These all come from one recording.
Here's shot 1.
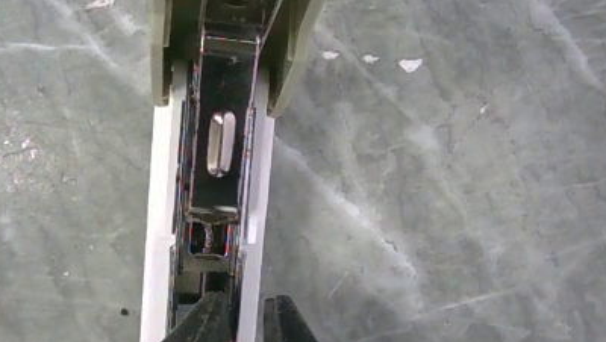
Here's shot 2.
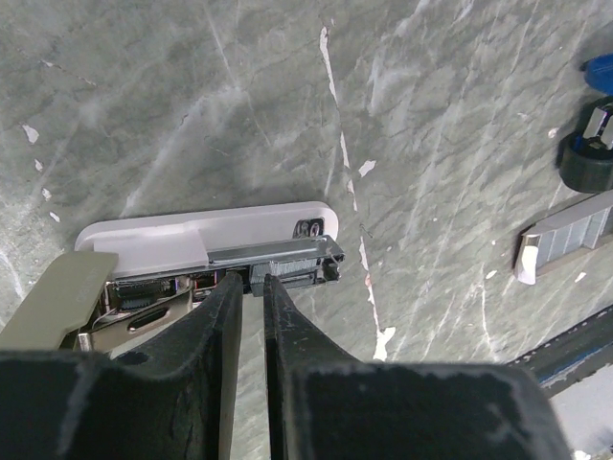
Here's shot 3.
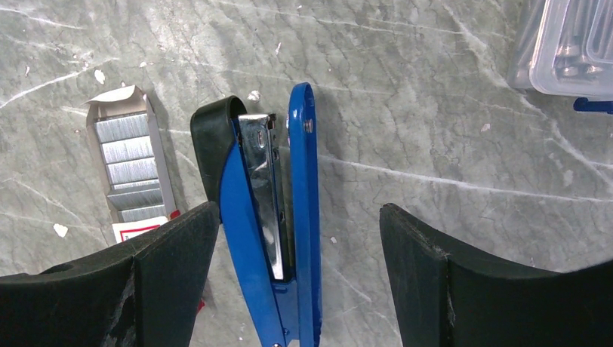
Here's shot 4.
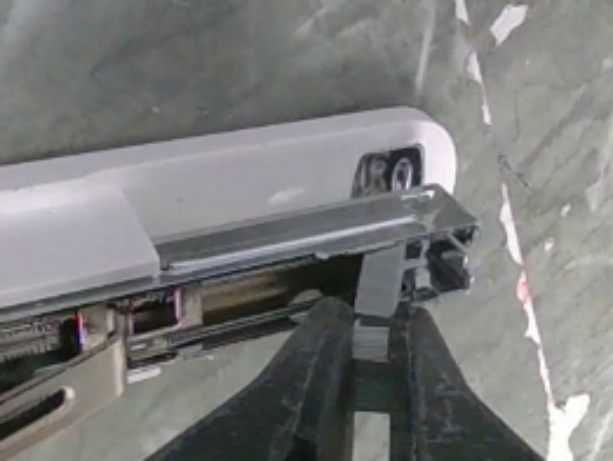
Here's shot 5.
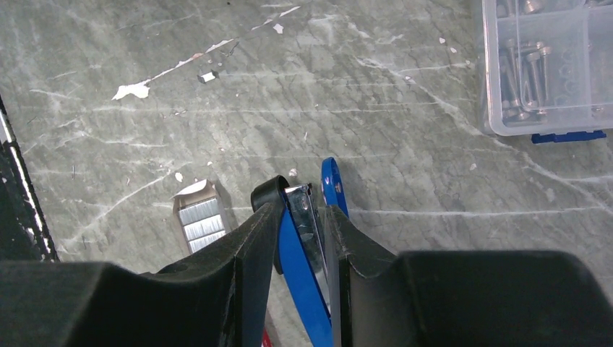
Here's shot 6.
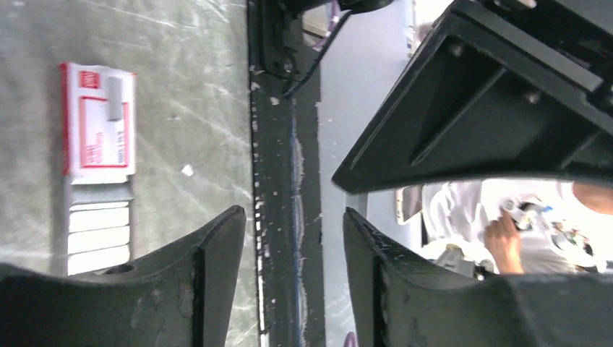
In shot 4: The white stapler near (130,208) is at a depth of 15.5 cm.
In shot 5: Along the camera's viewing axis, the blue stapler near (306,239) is 21.6 cm out.
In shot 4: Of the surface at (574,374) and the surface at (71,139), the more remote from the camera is the surface at (574,374).
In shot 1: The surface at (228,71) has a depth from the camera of 13.0 cm.
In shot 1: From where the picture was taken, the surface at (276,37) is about 12.9 cm away.
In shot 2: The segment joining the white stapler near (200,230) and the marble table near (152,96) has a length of 5.1 cm.
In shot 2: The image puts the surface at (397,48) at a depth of 16.0 cm.
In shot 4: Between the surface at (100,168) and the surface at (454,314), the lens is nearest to the surface at (100,168).
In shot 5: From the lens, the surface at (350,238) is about 9.7 cm away.
